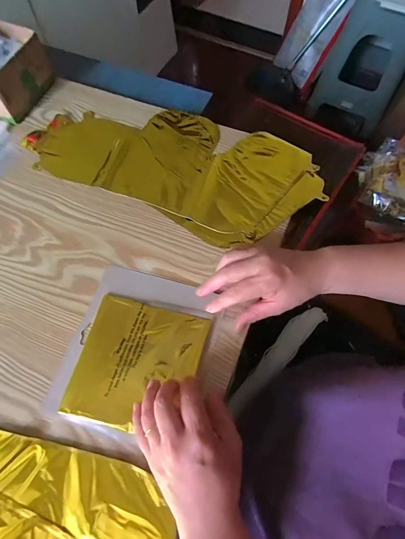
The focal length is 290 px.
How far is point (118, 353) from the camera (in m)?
0.335
